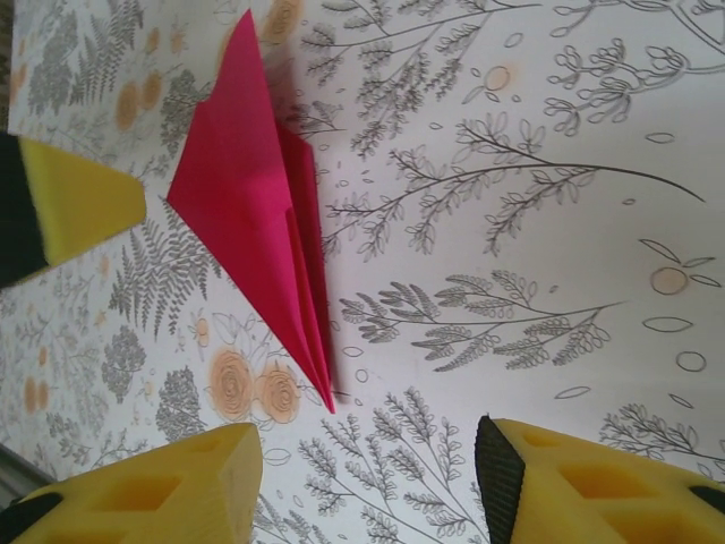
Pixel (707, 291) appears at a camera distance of 0.119 m.
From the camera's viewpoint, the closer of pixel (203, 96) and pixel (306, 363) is pixel (306, 363).
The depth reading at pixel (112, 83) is 0.375 m.
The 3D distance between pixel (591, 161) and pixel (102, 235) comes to 0.157 m.
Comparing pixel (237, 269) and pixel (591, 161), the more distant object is pixel (237, 269).
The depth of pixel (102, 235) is 0.139 m.
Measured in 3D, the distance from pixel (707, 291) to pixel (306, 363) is 0.148 m.
